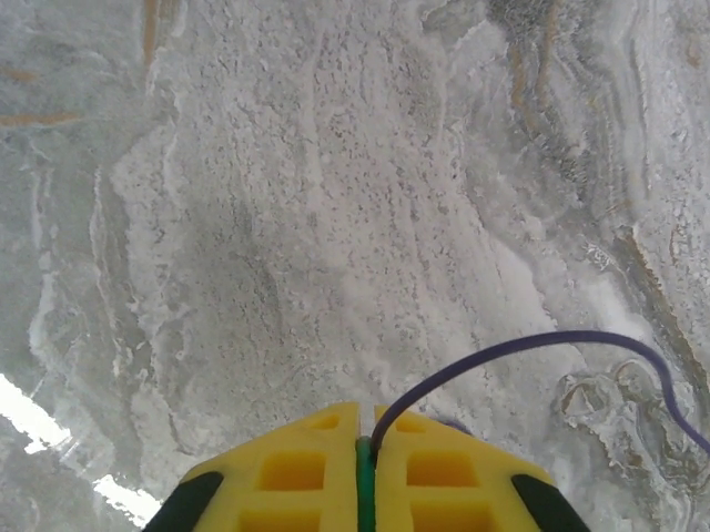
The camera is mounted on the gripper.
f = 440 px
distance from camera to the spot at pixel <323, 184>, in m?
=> ~0.128 m
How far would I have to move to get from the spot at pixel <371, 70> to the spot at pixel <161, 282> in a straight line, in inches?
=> ~3.4 in
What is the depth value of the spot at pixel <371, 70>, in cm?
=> ~13.1 cm
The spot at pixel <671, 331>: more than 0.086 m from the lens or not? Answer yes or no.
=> yes
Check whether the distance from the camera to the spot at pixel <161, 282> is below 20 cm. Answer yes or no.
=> yes
